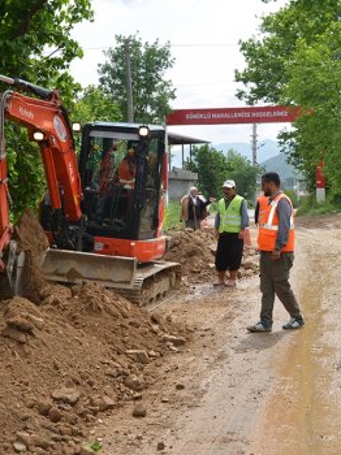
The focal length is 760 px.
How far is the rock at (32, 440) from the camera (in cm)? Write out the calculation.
Endpoints: (15, 436), (53, 447)
Real size ~ 26.8 cm
Size in the image = sqrt((53 - 15)**2 + (447 - 436)**2) = 40 px
Distance from the camera = focal length * real size / size in the image = 760 * 26.8 / 40 = 509.2 cm
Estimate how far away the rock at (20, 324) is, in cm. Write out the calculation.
Endpoints: (8, 319), (34, 329)
Real size ~ 24.7 cm
Size in the image = sqrt((34 - 8)**2 + (329 - 319)**2) = 28 px
Distance from the camera = focal length * real size / size in the image = 760 * 24.7 / 28 = 670.4 cm
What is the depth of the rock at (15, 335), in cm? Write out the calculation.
Endpoints: (1, 330), (28, 340)
Real size ~ 25.4 cm
Size in the image = sqrt((28 - 1)**2 + (340 - 330)**2) = 29 px
Distance from the camera = focal length * real size / size in the image = 760 * 25.4 / 29 = 665.7 cm
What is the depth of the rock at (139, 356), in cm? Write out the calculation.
Endpoints: (125, 354), (149, 355)
Real size ~ 24.2 cm
Size in the image = sqrt((149 - 125)**2 + (355 - 354)**2) = 24 px
Distance from the camera = focal length * real size / size in the image = 760 * 24.2 / 24 = 766.3 cm
